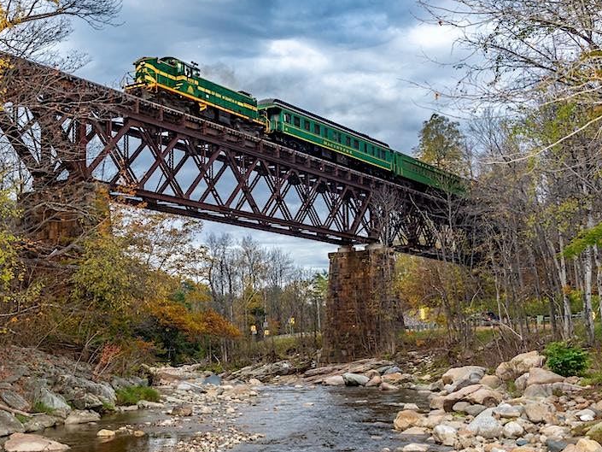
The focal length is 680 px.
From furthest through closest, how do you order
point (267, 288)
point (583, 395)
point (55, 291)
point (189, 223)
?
point (267, 288) → point (189, 223) → point (55, 291) → point (583, 395)

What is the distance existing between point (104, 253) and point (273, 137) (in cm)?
1560

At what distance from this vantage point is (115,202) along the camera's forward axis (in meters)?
24.2

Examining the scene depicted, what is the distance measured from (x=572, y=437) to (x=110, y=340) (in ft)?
54.0

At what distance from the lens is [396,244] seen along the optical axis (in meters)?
43.2

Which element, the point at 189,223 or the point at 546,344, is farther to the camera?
the point at 189,223

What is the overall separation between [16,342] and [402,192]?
28.3 metres

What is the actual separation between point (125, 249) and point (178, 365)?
2653cm

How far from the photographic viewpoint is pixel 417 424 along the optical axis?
16261mm

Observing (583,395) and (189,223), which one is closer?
(583,395)

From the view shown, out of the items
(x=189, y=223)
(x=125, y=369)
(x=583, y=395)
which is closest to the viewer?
(x=583, y=395)

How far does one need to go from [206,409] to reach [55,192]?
838cm

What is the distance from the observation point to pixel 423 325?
208 feet

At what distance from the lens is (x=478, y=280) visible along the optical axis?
1508 inches

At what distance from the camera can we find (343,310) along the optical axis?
4104 centimetres

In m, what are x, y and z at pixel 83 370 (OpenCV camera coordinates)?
(-7.14, 4.73, 22.23)

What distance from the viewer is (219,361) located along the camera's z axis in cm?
4967

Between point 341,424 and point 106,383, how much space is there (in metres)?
8.96

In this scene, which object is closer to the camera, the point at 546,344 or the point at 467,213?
the point at 546,344

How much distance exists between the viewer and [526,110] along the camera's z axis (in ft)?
25.4

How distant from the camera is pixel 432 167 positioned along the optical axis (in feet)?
159

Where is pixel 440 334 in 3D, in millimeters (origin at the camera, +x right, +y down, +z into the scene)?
(8342, 6497, 41336)

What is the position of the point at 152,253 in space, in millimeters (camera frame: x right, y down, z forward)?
(-6434, 1180, 29278)
